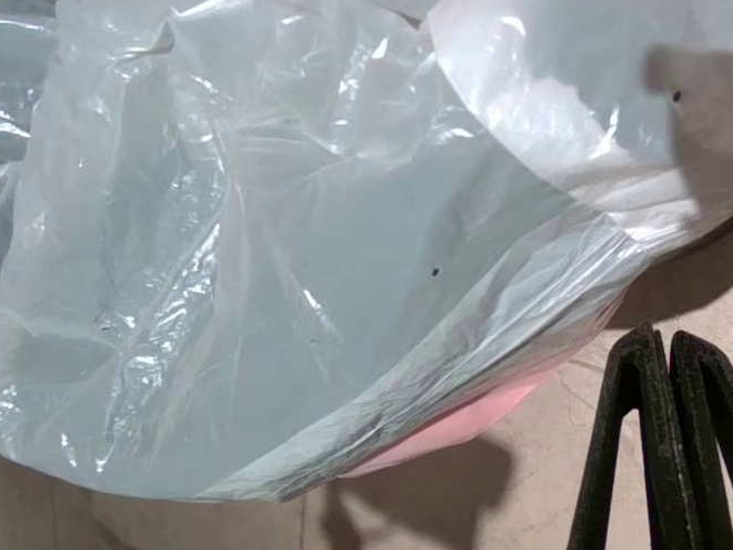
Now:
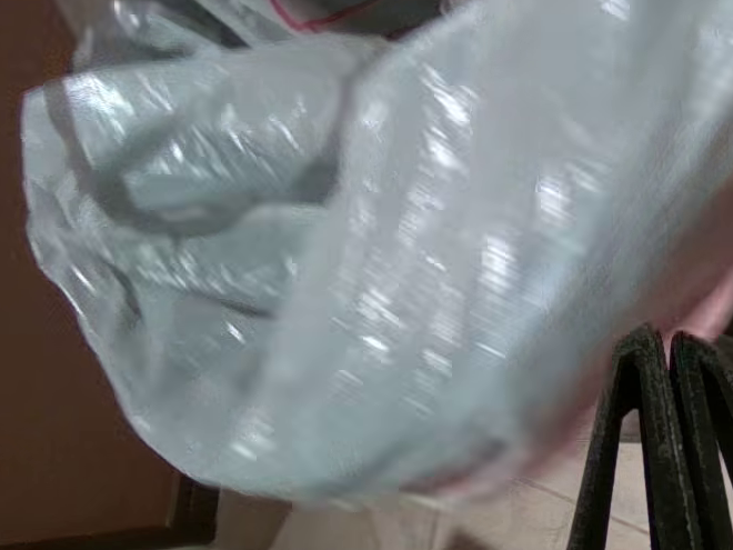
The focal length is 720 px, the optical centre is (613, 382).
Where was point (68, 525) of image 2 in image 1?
out of view
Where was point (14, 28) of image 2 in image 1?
out of view
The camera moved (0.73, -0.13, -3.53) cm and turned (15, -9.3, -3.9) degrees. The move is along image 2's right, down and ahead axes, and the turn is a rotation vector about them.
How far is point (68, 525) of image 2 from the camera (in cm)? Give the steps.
Match in image 1: out of view, so can't triangulate
Depth by eye ~ 60.8 cm
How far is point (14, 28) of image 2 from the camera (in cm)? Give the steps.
Match in image 1: out of view, so can't triangulate
Depth by eye ~ 53.0 cm
